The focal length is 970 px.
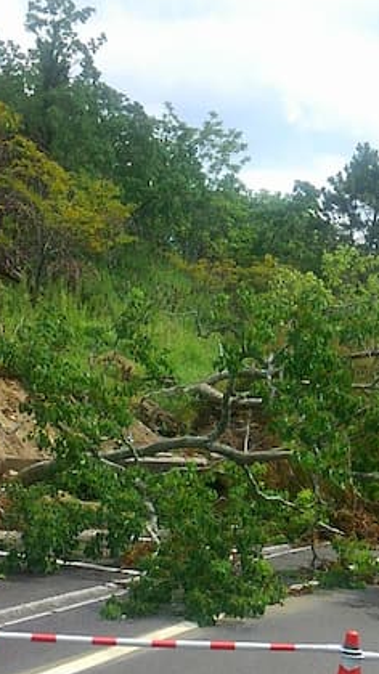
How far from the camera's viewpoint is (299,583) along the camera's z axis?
11.0 metres

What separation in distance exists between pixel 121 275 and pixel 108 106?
7383 millimetres

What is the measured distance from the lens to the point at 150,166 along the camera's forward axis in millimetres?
36445

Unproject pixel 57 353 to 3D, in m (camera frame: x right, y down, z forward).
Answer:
(-1.57, 0.21, 11.56)

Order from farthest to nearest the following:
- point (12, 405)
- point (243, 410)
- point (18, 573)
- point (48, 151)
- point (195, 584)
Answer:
point (48, 151)
point (12, 405)
point (243, 410)
point (18, 573)
point (195, 584)

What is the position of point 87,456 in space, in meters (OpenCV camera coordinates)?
(-1.19, 1.39, 11.22)

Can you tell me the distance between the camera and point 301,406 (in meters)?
10.7

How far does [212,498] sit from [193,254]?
94.3ft

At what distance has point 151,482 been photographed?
11.2 metres

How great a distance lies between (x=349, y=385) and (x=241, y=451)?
1.90 metres

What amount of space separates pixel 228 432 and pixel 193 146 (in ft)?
86.7

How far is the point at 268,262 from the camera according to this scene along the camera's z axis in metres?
36.8

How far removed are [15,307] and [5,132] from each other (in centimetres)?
575

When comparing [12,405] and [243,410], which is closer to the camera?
[243,410]

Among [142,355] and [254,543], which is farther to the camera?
[142,355]

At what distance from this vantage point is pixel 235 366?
11529 mm

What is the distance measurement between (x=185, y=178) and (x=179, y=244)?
269 centimetres

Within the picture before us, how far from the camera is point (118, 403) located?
37.1 feet

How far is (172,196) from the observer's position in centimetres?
3688

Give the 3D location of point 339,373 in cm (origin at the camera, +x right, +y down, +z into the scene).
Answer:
(172, 41, 1100)

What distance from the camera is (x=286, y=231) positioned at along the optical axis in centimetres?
4344

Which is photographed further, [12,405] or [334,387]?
[12,405]

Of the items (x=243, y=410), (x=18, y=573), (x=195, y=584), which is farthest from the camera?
(x=243, y=410)
